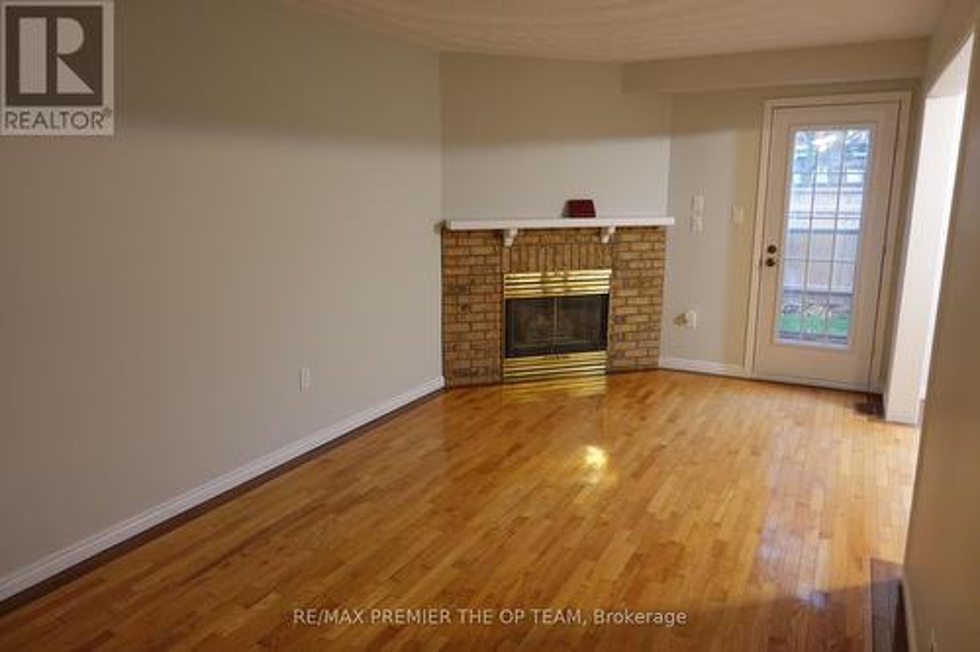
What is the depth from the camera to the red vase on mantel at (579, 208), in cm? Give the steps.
Opposite edges: (563, 209), (596, 209)
Physical size across the line of sight: about 24.1 cm
Size in the image = 596 - 563 = 33 px
Focal length: about 690 px
Depth = focal length * physical size / size in the image = 690 * 24.1 / 33 = 503.9 cm
